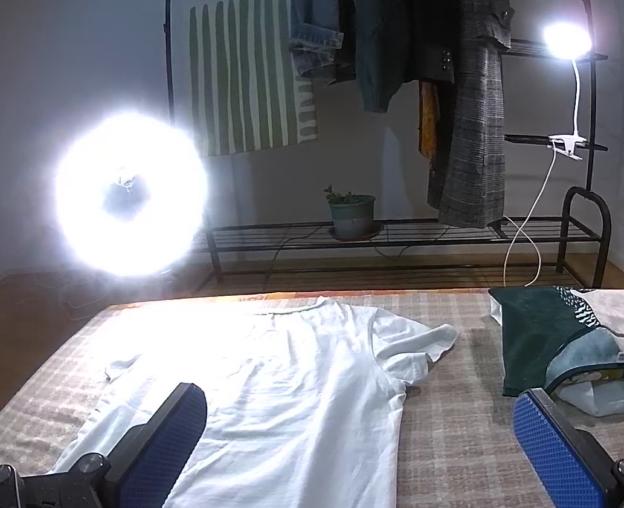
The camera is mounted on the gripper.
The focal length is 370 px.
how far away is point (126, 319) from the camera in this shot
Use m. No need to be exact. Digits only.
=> 0.67
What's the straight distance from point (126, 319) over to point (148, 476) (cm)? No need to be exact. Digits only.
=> 70
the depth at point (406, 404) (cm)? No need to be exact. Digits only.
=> 39
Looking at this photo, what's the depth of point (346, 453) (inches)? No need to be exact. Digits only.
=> 13
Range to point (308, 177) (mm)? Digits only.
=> 1598
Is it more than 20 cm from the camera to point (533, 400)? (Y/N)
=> N
